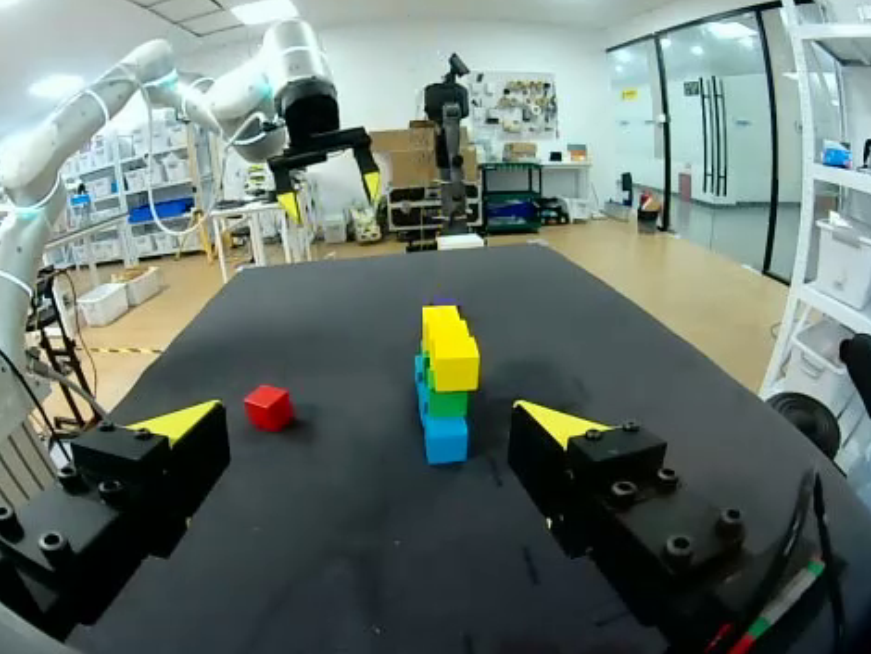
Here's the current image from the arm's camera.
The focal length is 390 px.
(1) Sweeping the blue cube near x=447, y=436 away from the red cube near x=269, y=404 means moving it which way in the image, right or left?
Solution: right
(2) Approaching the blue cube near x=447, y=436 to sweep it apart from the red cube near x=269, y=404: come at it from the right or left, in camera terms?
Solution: left
